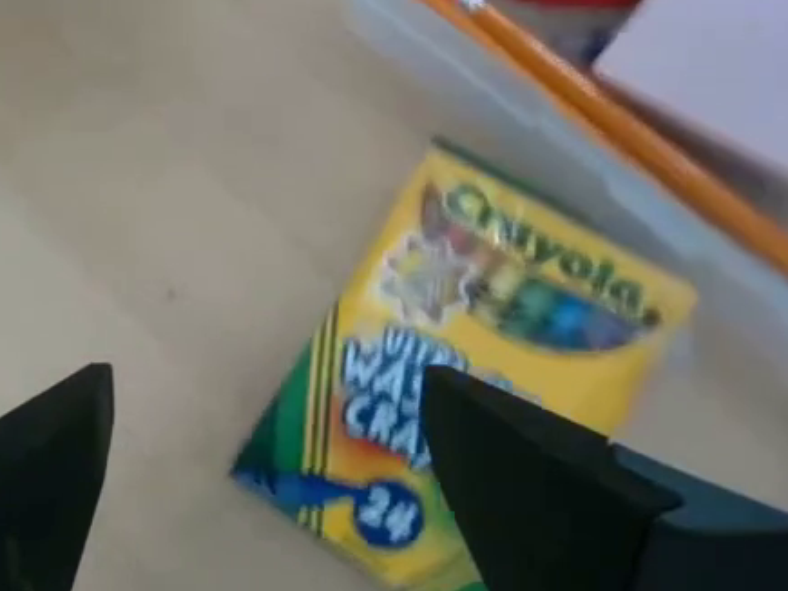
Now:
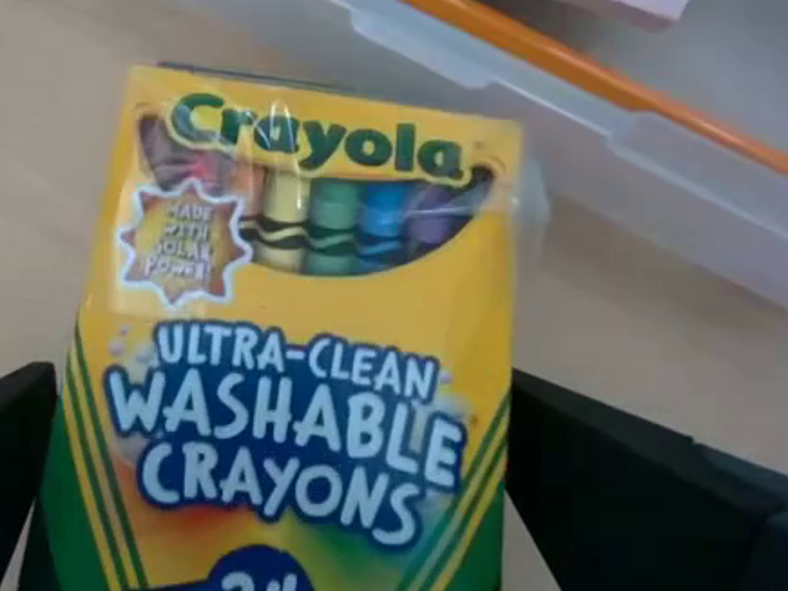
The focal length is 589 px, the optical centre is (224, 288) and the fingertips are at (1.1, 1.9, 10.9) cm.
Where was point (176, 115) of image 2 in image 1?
[451, 194]
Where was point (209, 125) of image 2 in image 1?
[470, 211]
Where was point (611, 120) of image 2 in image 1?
[784, 298]
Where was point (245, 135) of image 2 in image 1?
[494, 227]
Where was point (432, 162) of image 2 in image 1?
[618, 293]
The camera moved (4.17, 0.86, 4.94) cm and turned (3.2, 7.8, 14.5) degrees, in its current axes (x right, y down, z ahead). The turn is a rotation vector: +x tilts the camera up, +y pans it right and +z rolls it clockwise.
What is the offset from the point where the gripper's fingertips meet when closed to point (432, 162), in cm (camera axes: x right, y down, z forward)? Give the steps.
In image 1: (618, 293)
Lens distortion: small
Without the rotation = (618, 293) rotated by (-3.2, -7.8, -14.5) degrees = (505, 242)
Disparity in y = 242 - 162 = 80 px
Pixels from centre = 242 - 288 = -46 px
Depth = (focal length × move down - pixels from centre × move ahead) / disparity = (589 × 0.86 - (-46) × 4.94) / 80 = (506.54 - (-227.24)) / 80 = 733.78 / 80 = 9.2 cm
Right of the camera = (x - centre x) × depth / focal length = (432 - 224) × 9.2 / 589 = 3.2 cm
Down from the camera = (y - centre y) × depth / focal length = (162 - 288) × 9.2 / 589 = -2.0 cm
From the fingertips = (right, down, depth) - fingertips = (3.2, -2.0, 9.2) - (1.1, 1.9, 10.9) = (2.1, -3.9, -1.7) cm
Between the fingers? no
